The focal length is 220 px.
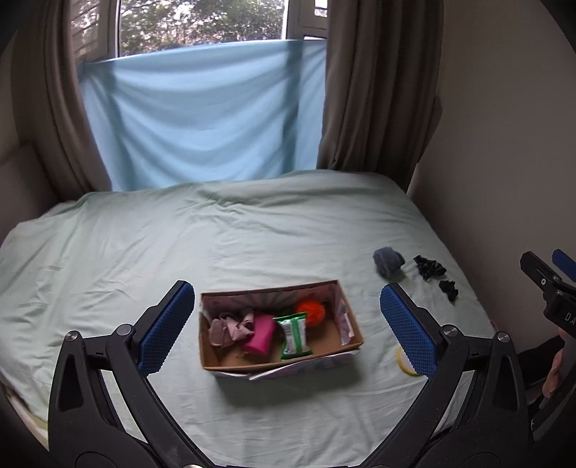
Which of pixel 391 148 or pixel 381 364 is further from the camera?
pixel 391 148

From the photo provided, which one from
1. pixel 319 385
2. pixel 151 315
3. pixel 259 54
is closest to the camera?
pixel 151 315

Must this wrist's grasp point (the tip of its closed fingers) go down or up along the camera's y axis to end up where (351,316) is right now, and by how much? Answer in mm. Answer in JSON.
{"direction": "down", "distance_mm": 164}

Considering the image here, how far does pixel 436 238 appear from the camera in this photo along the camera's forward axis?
0.732 meters

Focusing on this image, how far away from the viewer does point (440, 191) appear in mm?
865

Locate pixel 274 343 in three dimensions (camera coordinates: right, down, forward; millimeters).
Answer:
(-31, 278, 457)

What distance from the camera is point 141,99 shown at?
75.9 cm

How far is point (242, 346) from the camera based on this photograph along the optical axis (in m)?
0.417

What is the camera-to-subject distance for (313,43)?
77.0 cm

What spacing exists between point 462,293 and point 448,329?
72.6cm

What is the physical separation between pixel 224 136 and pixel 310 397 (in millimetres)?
1075

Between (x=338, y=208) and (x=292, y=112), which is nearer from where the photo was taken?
(x=338, y=208)

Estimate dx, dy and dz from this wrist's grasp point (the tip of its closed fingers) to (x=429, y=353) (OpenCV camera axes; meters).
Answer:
(0.053, 0.014, -0.071)

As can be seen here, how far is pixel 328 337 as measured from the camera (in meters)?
0.475

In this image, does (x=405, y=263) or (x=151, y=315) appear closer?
(x=151, y=315)

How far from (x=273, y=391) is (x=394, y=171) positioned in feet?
3.718

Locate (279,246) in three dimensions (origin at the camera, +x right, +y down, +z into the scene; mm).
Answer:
(-26, 74, 682)

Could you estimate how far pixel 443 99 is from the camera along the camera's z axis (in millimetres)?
717

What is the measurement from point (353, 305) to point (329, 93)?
2.551ft

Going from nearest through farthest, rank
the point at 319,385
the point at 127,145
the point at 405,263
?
the point at 319,385 → the point at 405,263 → the point at 127,145

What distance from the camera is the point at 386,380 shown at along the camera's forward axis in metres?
0.381

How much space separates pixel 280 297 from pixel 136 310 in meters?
0.399

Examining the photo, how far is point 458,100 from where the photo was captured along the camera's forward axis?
0.638 meters

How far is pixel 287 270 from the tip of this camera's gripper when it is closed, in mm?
498

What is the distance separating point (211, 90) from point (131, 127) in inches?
17.73

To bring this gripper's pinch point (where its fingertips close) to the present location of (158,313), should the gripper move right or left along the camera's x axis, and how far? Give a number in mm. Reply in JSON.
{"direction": "left", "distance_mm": 56}

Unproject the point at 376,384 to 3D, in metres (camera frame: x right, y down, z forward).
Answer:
(0.200, 0.369, 0.377)
